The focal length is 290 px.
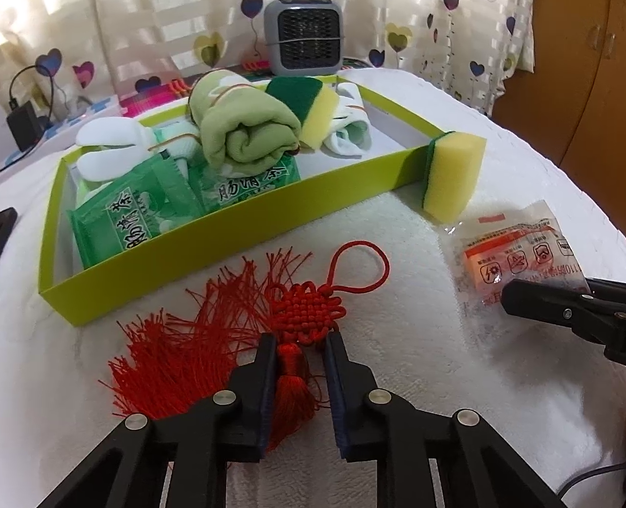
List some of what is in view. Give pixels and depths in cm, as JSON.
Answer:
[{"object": "white terry-cloth table cover", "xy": [303, 504], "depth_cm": 8.1}, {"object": "red silk knot-and-tassel ornament", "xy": [295, 309], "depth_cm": 12.5}]

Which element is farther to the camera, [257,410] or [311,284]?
[311,284]

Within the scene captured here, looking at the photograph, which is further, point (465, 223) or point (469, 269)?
point (465, 223)

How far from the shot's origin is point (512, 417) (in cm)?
10.1

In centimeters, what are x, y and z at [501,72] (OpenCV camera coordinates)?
(59.2, -56.9, 63.3)

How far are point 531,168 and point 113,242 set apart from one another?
0.393 m

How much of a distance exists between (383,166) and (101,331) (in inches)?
7.24

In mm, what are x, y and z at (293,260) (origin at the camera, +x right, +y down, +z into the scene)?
(-10, 3, 154)

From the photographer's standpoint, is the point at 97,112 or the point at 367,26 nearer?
the point at 97,112

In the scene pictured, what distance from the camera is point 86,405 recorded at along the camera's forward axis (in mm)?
92

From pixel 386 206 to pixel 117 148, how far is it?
188 millimetres

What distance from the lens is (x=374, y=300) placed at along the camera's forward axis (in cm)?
14.1

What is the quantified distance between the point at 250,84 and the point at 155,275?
0.468 ft

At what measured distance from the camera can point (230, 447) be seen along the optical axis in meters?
0.060

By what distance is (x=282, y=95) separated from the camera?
187mm

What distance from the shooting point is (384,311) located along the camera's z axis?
0.452 ft

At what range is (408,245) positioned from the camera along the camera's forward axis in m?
0.165

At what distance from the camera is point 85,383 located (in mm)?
99
